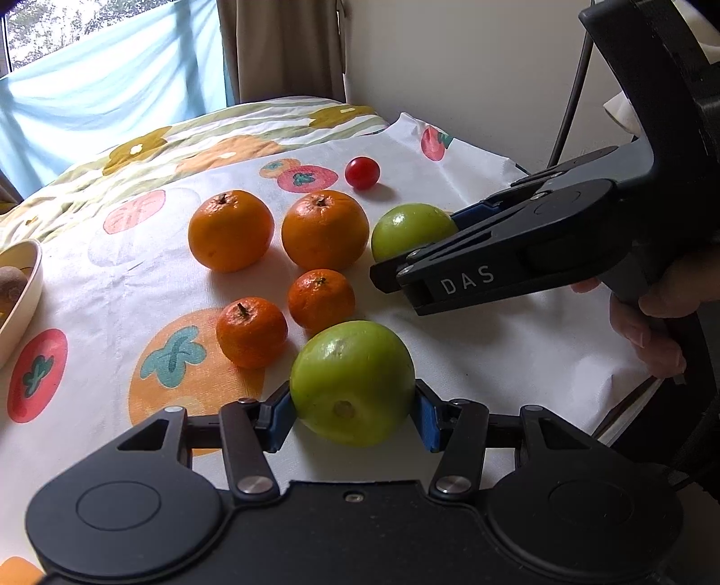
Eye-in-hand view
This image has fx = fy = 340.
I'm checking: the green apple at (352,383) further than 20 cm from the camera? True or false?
false
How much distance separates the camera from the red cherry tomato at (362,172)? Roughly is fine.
28 cm
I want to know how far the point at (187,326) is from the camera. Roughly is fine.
19 cm
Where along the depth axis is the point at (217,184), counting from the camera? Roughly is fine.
32 cm
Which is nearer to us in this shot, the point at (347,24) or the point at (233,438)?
the point at (233,438)
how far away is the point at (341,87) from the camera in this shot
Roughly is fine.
126 cm
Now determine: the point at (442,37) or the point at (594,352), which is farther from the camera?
the point at (442,37)
